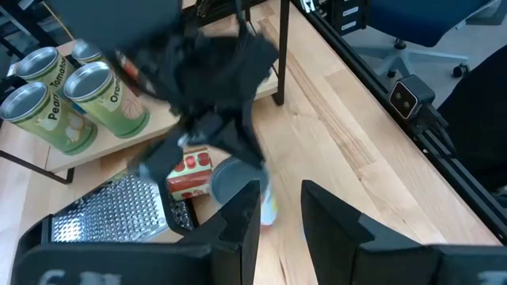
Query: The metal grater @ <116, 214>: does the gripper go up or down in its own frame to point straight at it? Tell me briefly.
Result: Move down.
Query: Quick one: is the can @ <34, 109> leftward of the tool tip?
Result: Yep
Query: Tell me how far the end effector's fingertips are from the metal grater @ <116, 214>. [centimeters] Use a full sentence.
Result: The straight-line distance between the gripper tips and the metal grater @ <116, 214> is 28.0 centimeters.
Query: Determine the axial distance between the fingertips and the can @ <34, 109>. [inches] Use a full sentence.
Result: Measured along the approach axis, the fingertips are short of the can @ <34, 109> by 9.1 inches.
